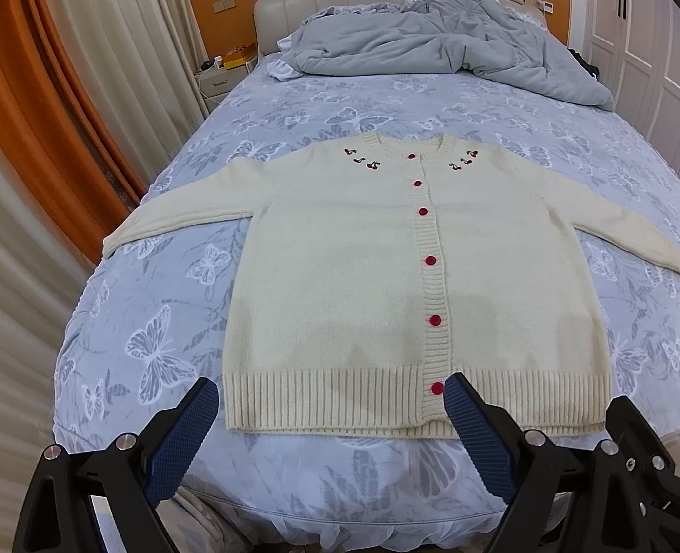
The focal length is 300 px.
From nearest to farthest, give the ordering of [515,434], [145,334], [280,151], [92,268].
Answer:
[515,434] → [145,334] → [280,151] → [92,268]

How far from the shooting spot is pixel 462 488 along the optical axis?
0.23 meters

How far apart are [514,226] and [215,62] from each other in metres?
2.06

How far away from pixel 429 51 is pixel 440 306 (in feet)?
3.54

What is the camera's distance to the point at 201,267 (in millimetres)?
426

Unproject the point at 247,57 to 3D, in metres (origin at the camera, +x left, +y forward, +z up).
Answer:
(0.574, 1.498, 1.429)

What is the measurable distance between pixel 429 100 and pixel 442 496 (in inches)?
35.07

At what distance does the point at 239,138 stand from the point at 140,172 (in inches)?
37.39

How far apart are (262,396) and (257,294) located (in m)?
0.13

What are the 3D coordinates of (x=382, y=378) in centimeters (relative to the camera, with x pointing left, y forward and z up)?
(-4.5, 29.5, -10.4)

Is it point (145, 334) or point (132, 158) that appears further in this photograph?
point (132, 158)

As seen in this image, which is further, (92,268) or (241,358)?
(92,268)

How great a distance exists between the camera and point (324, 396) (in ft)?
0.96

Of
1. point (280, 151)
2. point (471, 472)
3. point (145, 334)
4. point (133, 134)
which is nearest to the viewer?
point (471, 472)

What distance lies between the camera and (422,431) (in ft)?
0.85

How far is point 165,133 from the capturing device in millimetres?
1360

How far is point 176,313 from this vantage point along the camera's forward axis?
0.38 meters

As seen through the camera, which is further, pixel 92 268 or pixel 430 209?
pixel 92 268

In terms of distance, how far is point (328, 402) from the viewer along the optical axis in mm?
288

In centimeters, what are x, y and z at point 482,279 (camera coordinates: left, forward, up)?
(-17.9, 34.8, -0.2)

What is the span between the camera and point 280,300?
36.2 cm

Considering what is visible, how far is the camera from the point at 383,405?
27.8cm

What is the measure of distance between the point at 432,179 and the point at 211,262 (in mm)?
390
